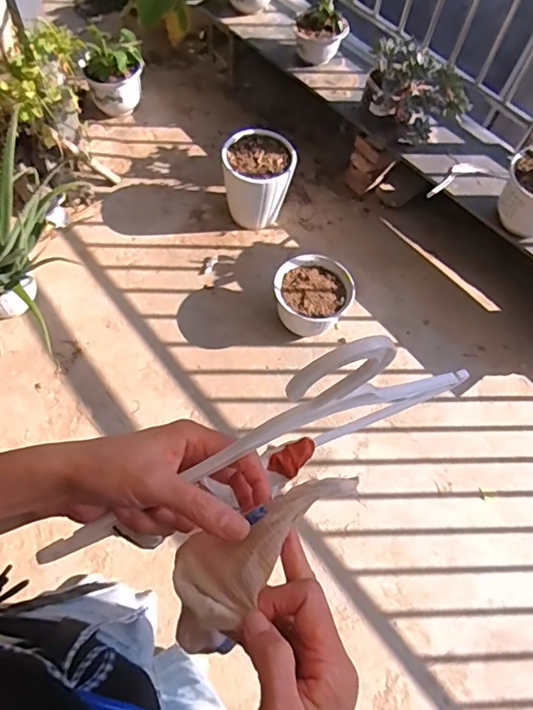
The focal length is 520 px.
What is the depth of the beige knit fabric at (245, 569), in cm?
32.6
